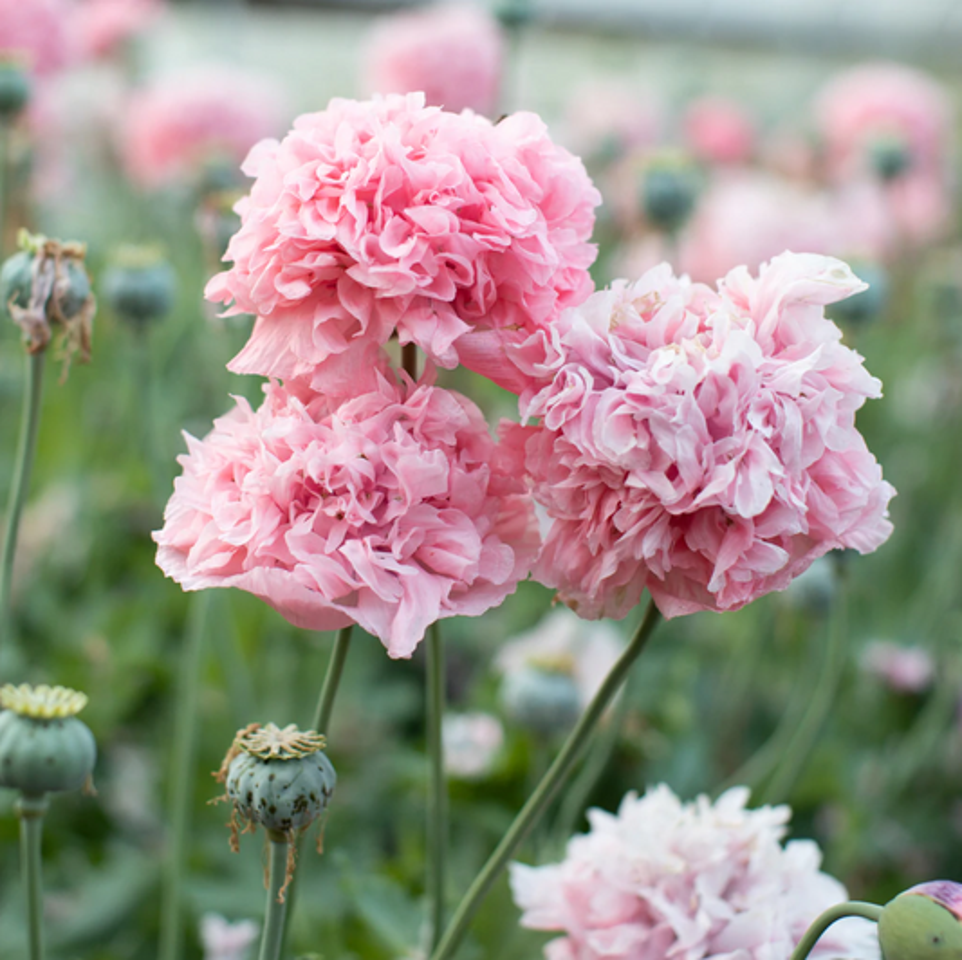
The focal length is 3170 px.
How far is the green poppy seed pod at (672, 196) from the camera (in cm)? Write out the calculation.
Edges: (668, 158), (668, 234)
Physical span ≈ 3.3 cm
Span in pixels = 234 - 158 = 76 px
Distance = focal length * physical span / span in pixels = 3170 * 3.3 / 76 = 137.6 cm
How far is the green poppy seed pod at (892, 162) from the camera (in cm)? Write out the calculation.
Edges: (868, 159), (912, 159)
Physical span ≈ 2.4 cm
Span in pixels = 912 - 868 = 44 px
Distance = focal length * physical span / span in pixels = 3170 * 2.4 / 44 = 172.9 cm
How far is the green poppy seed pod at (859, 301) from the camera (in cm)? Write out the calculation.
Edges: (876, 264), (847, 322)
Physical span ≈ 2.6 cm
Span in pixels = sqrt((876 - 847)^2 + (322 - 264)^2) = 65 px
Distance = focal length * physical span / span in pixels = 3170 * 2.6 / 65 = 126.8 cm
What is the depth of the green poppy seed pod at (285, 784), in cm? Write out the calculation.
Edges: (223, 777), (335, 777)
Physical span ≈ 3.0 cm
Span in pixels = 335 - 223 = 112 px
Distance = focal length * physical span / span in pixels = 3170 * 3.0 / 112 = 84.9 cm
